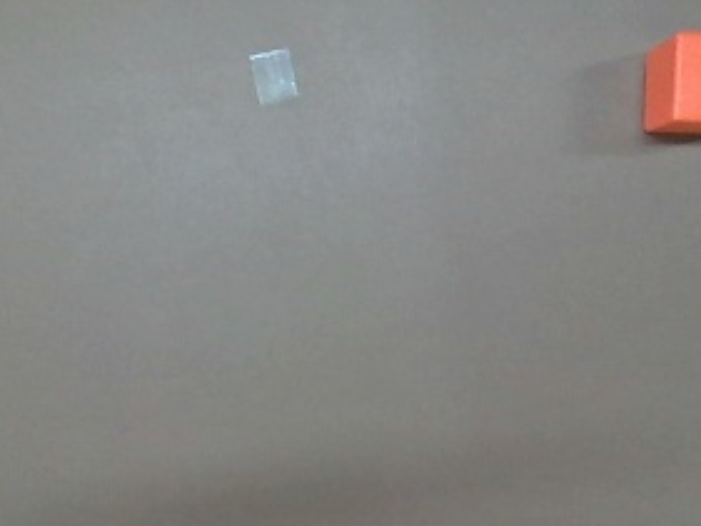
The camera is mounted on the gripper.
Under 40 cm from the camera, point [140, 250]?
no

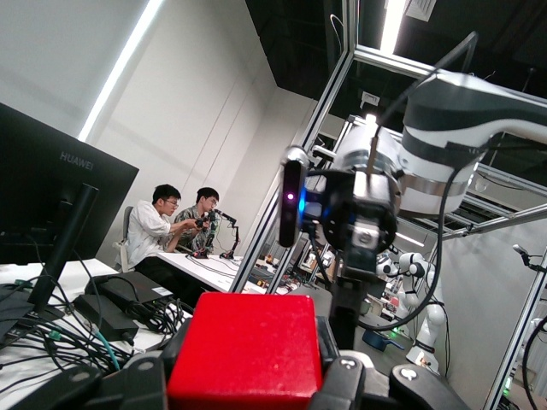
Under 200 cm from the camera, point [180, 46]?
no

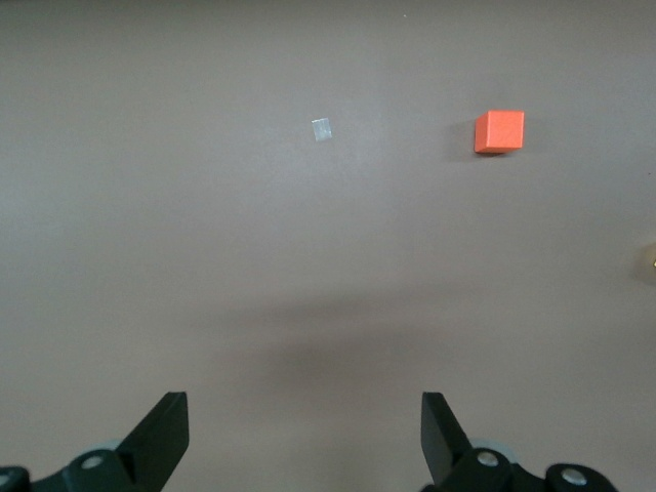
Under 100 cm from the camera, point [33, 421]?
yes

